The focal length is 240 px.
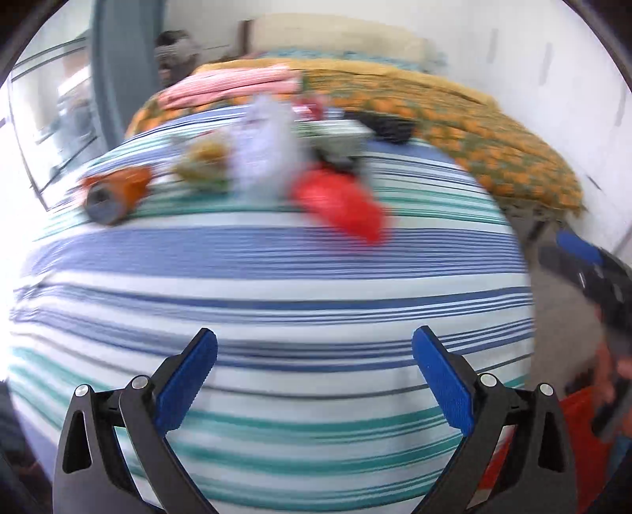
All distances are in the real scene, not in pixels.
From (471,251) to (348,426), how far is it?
0.174 meters

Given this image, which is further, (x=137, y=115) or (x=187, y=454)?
(x=137, y=115)

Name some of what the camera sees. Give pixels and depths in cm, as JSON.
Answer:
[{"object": "white crumpled bag", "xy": [262, 146], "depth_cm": 15.5}, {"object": "striped cloth", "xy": [276, 276], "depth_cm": 15.5}, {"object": "red wrapper", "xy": [339, 203], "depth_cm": 15.4}]

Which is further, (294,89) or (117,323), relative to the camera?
(294,89)

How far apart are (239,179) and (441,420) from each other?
0.691 feet

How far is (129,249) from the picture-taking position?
0.534 ft

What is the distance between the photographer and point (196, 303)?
13.8 cm

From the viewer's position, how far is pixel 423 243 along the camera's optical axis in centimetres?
18.2

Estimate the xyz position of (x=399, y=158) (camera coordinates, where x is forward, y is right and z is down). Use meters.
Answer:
(0.286, 0.112, -0.141)

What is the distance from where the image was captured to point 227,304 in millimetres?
140

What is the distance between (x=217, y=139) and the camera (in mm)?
190

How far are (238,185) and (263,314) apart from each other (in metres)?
0.101

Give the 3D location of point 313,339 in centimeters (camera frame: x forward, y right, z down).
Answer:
(12.9, -0.1, 4.1)

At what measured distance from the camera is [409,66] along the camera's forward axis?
4.825ft

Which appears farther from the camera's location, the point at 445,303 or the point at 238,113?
the point at 238,113

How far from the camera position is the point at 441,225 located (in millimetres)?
200

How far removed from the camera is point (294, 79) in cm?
45.4

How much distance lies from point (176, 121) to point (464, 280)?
22.71 inches
